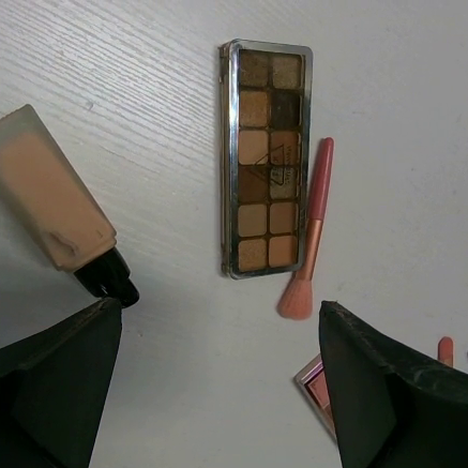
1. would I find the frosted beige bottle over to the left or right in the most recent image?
left
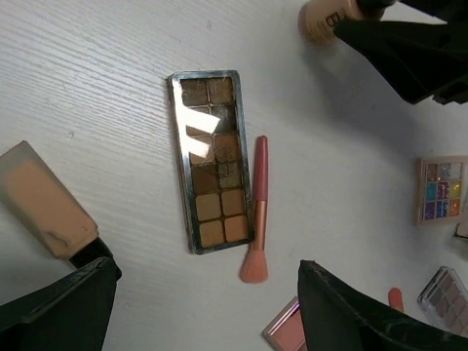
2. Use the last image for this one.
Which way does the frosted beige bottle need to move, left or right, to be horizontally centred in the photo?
left
